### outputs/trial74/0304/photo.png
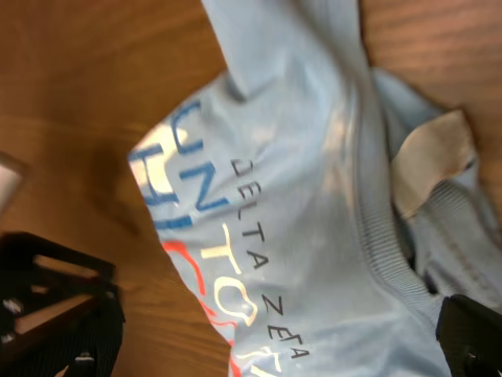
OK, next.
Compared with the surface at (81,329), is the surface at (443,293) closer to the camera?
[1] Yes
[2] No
[2]
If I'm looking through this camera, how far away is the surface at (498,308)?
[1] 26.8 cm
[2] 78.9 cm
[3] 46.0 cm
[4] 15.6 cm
[4]
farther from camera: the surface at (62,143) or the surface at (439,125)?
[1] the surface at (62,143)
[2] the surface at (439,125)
[1]
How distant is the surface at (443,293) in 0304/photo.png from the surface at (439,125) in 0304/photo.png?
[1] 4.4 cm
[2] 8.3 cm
[2]
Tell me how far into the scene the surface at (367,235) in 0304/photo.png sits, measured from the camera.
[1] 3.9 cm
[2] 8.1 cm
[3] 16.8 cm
[3]
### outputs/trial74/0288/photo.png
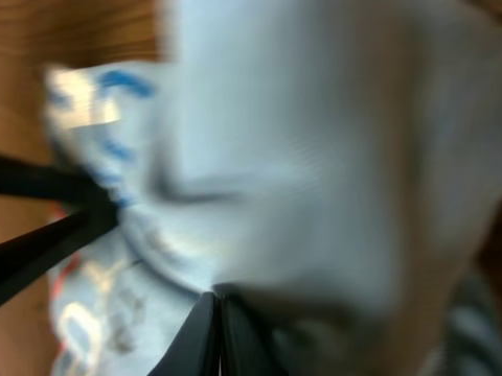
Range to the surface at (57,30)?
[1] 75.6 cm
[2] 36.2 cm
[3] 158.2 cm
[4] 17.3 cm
[4]
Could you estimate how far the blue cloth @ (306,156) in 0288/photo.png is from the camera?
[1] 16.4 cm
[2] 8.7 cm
[2]
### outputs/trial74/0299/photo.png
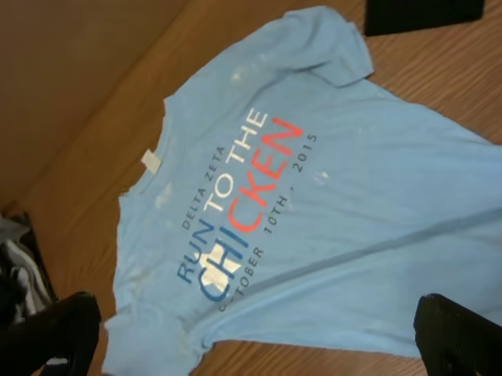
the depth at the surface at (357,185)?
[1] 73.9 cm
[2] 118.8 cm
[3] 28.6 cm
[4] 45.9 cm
[4]
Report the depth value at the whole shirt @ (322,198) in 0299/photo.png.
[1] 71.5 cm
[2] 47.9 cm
[2]
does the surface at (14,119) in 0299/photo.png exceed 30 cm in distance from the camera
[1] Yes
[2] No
[1]
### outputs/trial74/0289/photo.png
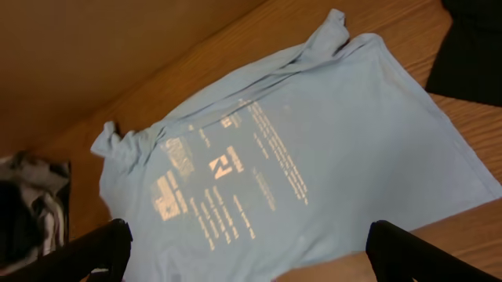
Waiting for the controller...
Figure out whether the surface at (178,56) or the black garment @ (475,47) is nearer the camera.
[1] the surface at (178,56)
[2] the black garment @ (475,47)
[2]
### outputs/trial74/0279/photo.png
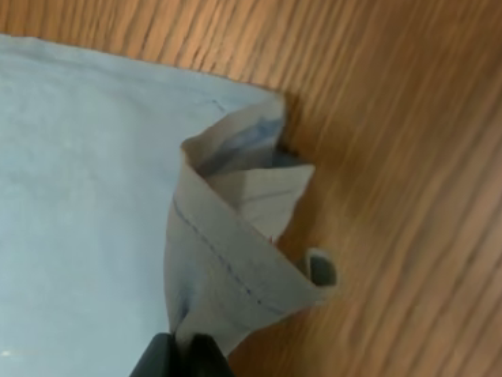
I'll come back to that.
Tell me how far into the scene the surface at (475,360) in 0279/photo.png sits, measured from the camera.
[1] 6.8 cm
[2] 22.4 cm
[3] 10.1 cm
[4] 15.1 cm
[2]
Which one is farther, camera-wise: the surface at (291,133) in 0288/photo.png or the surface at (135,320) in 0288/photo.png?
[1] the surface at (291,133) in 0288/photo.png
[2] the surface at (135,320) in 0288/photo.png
[2]
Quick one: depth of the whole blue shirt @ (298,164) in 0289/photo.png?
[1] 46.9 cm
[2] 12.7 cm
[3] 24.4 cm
[1]
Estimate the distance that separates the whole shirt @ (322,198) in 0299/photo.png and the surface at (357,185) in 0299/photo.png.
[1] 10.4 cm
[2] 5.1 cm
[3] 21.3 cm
[2]
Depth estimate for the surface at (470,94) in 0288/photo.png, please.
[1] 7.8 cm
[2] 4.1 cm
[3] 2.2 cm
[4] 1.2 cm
[1]
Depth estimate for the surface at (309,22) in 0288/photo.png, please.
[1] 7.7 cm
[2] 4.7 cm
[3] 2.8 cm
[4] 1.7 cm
[1]
